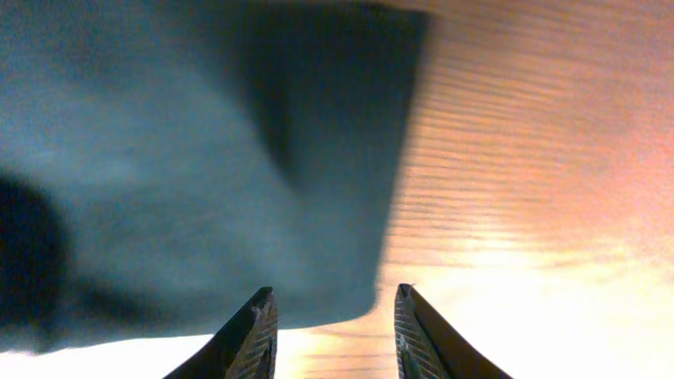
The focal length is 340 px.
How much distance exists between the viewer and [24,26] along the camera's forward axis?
11.0 cm

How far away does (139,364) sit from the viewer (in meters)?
0.203

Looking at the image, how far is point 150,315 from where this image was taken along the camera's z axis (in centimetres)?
18.5

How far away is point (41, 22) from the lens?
11.0 cm

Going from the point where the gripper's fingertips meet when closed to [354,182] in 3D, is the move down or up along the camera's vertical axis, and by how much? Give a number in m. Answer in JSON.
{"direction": "up", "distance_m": 0.037}

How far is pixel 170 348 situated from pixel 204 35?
0.178m

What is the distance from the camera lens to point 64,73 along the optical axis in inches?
4.67

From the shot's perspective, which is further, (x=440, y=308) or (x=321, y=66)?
(x=440, y=308)

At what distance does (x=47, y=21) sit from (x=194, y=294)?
134 mm

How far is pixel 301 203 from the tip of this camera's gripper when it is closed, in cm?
7.9

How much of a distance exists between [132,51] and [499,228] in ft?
0.674

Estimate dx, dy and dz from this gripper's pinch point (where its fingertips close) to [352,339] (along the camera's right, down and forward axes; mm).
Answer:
(13, 69, 139)

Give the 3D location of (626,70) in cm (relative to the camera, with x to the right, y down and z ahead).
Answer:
(14.3, -5.8, 16.5)

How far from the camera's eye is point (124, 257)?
0.162m

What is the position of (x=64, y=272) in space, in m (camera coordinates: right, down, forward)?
(-0.127, 0.040, 0.160)

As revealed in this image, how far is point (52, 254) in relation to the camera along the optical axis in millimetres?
154

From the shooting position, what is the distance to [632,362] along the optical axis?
0.353 meters

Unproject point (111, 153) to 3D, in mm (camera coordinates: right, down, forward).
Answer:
(-89, -14, 136)

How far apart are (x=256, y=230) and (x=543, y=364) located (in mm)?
310

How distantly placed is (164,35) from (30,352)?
18.5cm

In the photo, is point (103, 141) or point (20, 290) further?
point (20, 290)

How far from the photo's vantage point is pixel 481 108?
160 millimetres

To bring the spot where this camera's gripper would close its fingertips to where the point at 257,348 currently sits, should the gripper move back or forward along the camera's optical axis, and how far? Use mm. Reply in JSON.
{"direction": "back", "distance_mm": 19}

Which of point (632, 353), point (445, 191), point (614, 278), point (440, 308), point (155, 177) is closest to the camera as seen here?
point (155, 177)

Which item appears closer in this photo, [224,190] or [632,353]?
[224,190]

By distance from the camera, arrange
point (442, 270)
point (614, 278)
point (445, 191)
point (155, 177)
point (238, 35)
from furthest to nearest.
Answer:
point (614, 278) > point (442, 270) > point (445, 191) > point (155, 177) > point (238, 35)

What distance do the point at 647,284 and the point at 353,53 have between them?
1.032 feet
